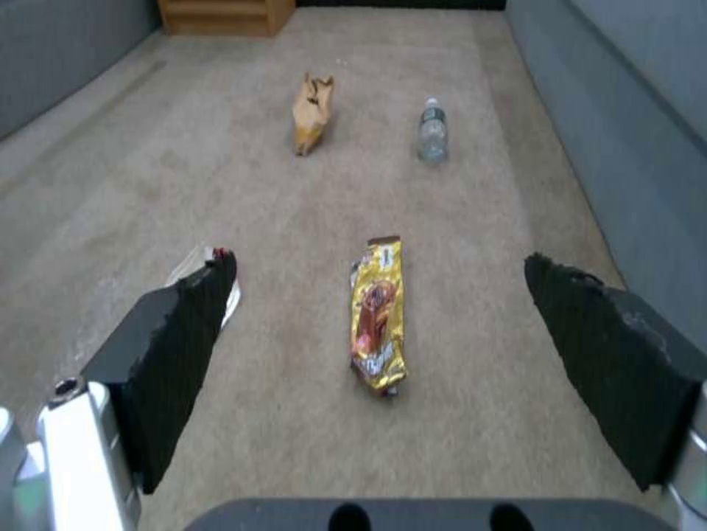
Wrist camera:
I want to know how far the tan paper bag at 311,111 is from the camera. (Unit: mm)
742 mm

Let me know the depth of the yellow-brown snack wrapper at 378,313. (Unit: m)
0.459 m

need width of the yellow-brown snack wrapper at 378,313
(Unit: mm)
68 mm

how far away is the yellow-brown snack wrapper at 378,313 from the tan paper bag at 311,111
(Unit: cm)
41.9 cm

